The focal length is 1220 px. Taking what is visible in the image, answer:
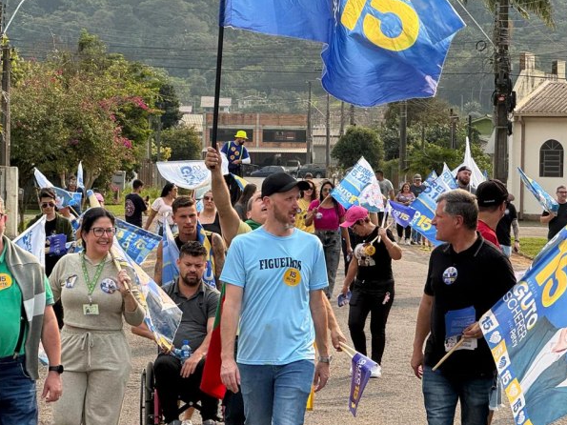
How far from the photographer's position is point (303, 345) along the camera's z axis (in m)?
6.44

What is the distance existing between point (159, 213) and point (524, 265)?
13.8 m

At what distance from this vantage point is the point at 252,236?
6461mm

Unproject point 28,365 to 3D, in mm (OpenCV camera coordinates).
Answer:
(-1301, 779, 6210)

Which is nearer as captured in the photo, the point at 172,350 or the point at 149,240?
the point at 172,350

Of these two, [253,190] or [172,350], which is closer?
[172,350]

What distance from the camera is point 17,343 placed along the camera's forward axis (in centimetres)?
621

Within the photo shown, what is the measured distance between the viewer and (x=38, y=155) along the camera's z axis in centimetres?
4004

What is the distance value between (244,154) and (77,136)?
23.4 m

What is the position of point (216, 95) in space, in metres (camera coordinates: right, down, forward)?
(-0.39, -0.67, 7.04)

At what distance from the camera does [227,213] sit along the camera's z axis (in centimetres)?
776

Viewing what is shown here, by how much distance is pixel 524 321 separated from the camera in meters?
6.51

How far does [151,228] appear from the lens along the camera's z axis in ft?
57.0

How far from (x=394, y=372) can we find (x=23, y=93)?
30927mm

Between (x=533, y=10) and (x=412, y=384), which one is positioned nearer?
(x=412, y=384)

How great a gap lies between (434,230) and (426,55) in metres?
4.89

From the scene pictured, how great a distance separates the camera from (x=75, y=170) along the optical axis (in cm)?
4234

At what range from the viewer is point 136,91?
187ft

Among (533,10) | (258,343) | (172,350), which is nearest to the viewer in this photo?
(258,343)

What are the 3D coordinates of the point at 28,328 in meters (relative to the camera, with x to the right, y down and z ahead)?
(-1.31, 0.60, 6.27)

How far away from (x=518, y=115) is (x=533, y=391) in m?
49.6

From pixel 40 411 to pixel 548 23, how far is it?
3001 centimetres

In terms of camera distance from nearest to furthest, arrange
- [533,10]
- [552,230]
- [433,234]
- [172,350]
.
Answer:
[172,350]
[433,234]
[552,230]
[533,10]
